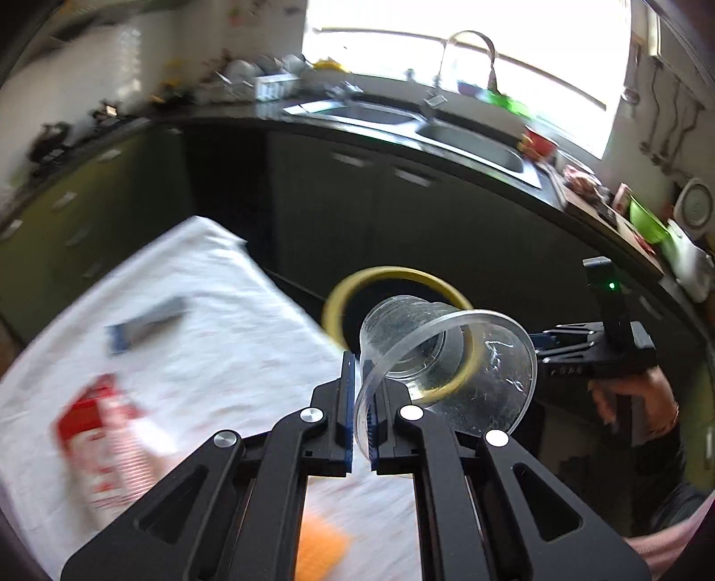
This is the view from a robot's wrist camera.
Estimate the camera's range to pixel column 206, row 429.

21cm

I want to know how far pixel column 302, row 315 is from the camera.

32cm

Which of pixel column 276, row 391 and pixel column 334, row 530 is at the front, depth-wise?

pixel column 334, row 530

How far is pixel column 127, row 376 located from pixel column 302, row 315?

23cm

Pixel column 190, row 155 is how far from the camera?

96cm

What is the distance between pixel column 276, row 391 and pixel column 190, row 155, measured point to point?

122cm

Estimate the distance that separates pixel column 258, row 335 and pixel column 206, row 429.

12cm

